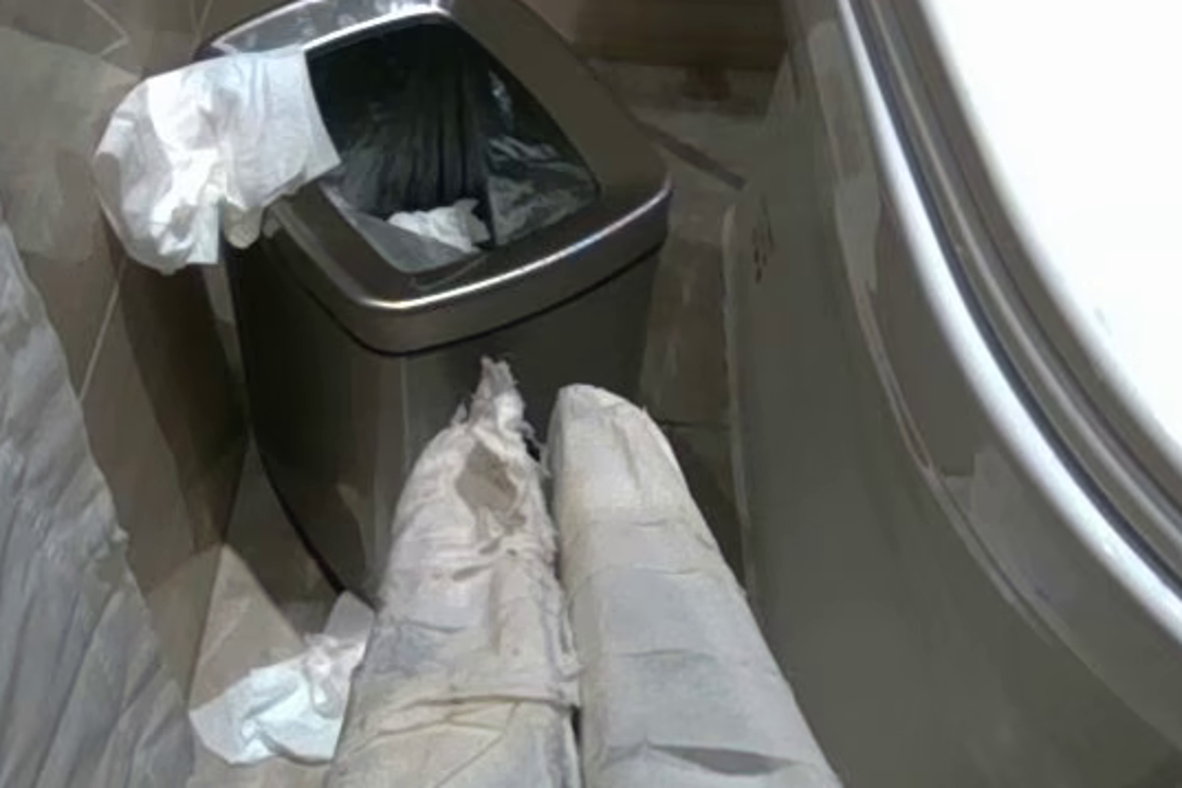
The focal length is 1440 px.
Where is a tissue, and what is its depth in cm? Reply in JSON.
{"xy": [219, 139], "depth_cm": 68.4}
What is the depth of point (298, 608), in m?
0.92
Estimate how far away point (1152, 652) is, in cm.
40.3
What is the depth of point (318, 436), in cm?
77.2
